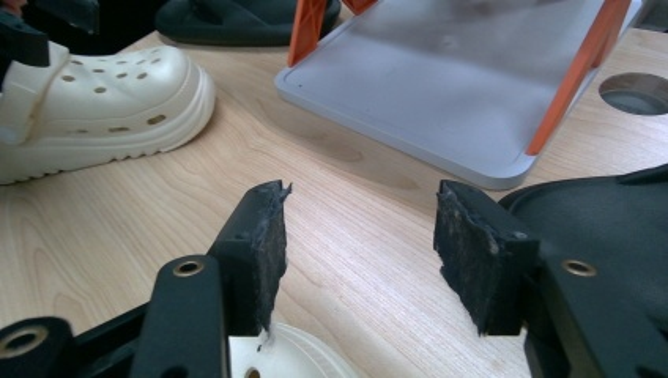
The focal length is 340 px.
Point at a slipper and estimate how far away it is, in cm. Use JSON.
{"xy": [96, 111], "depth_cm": 28.6}
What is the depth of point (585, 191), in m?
0.185
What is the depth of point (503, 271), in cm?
7.1
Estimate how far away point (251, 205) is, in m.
0.087
